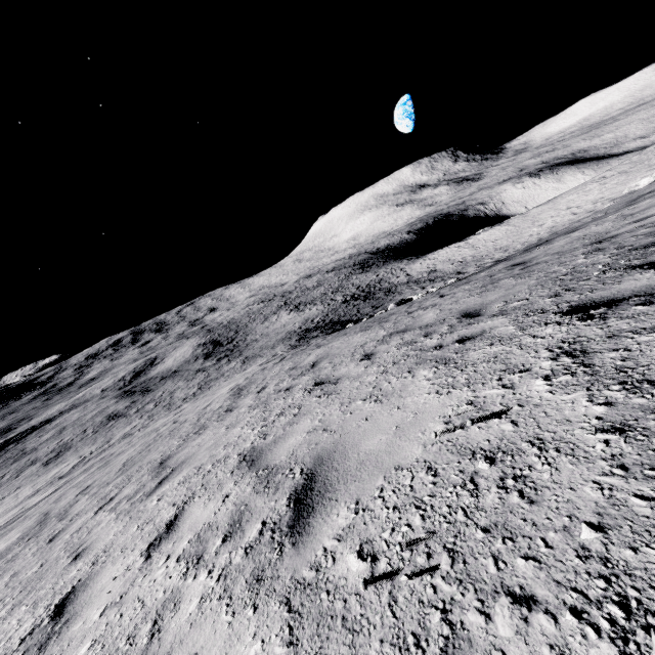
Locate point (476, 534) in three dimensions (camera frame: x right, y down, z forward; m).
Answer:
(0.66, 0.91, 1.44)

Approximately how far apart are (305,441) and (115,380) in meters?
87.6

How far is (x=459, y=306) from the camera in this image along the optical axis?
6.52m

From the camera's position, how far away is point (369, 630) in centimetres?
130

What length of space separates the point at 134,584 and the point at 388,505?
2453mm

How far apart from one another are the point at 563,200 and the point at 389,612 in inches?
2098

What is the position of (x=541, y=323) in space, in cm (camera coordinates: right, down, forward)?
(219, -4, 335)

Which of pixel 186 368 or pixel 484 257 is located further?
pixel 186 368

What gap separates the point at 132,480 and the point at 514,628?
8.06m

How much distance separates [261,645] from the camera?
4.93 ft

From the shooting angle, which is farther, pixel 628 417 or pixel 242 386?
pixel 242 386

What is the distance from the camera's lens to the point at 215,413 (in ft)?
31.4

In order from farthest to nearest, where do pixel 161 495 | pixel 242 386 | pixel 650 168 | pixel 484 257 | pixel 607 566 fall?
1. pixel 484 257
2. pixel 650 168
3. pixel 242 386
4. pixel 161 495
5. pixel 607 566

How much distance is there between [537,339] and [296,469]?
2578 millimetres

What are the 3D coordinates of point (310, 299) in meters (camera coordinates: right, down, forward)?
(-3.73, -6.21, 72.31)

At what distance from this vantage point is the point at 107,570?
11.1 feet

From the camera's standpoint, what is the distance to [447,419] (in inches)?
99.3

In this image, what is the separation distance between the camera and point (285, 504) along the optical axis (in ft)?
8.59

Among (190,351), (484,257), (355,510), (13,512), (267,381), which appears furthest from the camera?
(190,351)

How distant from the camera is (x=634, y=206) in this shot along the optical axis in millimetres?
8039

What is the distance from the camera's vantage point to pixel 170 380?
50.3m

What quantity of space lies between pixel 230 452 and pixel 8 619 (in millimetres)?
2799

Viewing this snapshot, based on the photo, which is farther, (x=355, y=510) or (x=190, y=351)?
(x=190, y=351)
